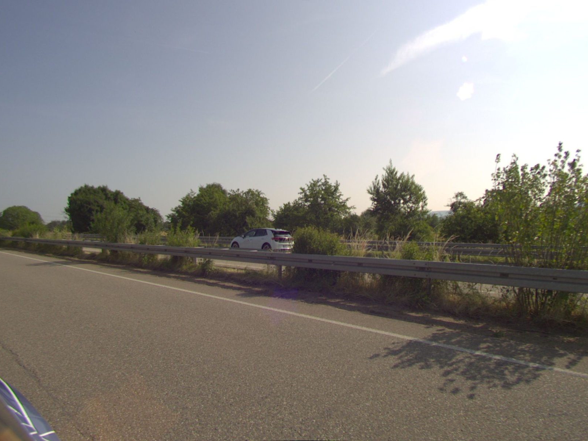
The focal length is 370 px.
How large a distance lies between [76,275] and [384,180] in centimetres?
3559

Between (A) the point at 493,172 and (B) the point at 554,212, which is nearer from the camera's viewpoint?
(B) the point at 554,212

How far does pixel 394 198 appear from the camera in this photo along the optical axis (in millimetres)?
38535

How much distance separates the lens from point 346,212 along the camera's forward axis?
3626 cm

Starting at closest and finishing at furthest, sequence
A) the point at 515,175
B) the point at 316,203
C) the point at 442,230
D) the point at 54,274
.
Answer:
the point at 515,175, the point at 54,274, the point at 442,230, the point at 316,203

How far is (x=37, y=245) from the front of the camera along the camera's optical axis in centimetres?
2540

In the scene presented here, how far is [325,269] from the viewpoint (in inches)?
319

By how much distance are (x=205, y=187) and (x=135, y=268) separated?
4368 cm

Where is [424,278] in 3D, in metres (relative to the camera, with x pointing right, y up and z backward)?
(2.42, -1.04, -6.69)

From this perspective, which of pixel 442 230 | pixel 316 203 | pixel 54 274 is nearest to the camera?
pixel 54 274

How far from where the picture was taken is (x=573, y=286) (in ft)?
16.0

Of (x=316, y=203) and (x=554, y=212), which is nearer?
(x=554, y=212)

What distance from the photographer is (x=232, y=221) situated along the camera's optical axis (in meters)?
42.3

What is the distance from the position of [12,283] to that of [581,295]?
41.4 ft

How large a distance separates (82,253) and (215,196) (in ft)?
101

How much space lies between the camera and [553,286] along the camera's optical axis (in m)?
5.04

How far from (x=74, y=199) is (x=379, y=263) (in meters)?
77.6

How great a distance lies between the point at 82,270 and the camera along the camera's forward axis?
12871mm

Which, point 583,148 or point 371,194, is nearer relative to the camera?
point 583,148

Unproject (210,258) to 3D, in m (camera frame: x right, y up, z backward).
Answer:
(-2.44, -1.08, -10.87)

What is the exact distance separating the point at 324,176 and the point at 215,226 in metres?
13.8

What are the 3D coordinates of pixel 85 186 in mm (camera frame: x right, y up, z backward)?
(-42807, 6699, -77136)

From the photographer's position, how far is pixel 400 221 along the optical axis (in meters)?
40.2
